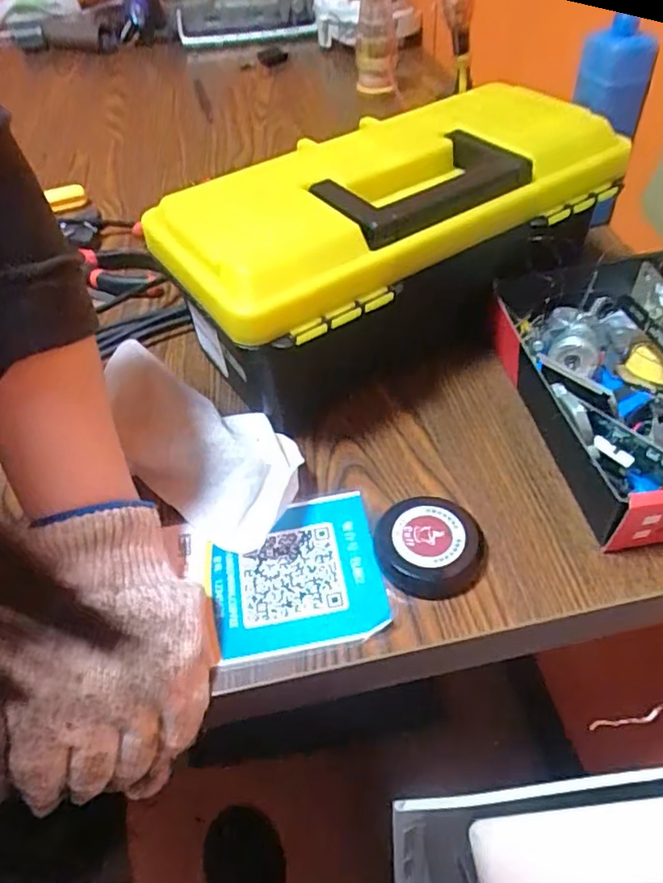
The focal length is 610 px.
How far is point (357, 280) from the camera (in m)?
0.337
